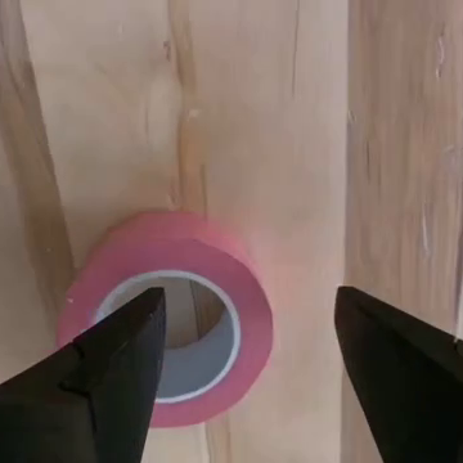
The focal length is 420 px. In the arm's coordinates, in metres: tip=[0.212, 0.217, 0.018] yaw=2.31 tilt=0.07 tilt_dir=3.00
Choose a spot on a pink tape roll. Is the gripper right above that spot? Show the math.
Pink tape roll: at (165, 245)
Where the gripper would land: (255, 290)
Offset right in the picture ≈ -0.025 m
Offset up in the picture ≈ 0.012 m
Picture right, in the arm's axes = (cos(yaw), sin(yaw)) = (cos(2.31), sin(2.31)) = (-0.674, 0.739)
Picture up, in the arm's axes = (-sin(yaw), cos(yaw)) = (-0.739, -0.674)
Move = offset right × picture right + offset up × picture up = -0.025 × (-0.674, 0.739) + 0.012 × (-0.739, -0.674) = (0.008, -0.027) m
New position = tip + move = (0.212, 0.217) + (0.008, -0.027) = (0.220, 0.190) m
Length of the move = √(0.008² + (-0.027)²) = 0.028 m
Lined up (within 0.02 m)? 0.028 ≥ 0.02, so no
